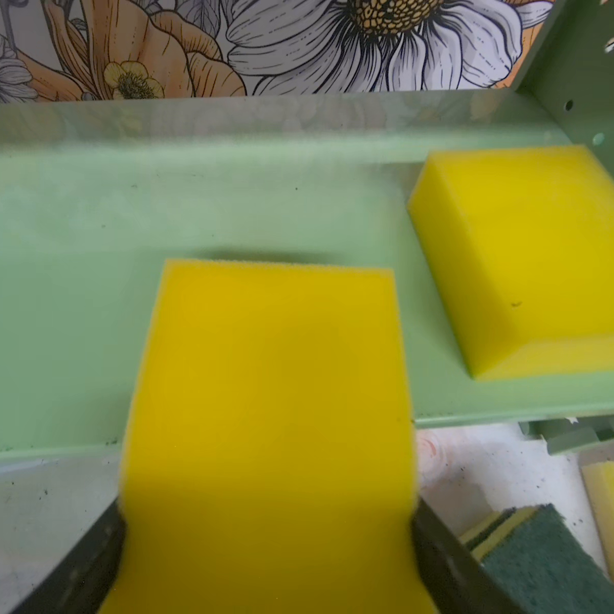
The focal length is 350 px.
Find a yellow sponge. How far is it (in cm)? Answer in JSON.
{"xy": [569, 290], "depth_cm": 11.1}
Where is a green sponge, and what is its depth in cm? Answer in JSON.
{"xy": [525, 546], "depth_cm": 16.5}
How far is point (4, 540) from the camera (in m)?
0.207
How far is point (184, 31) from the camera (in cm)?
34.3
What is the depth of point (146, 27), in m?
0.338
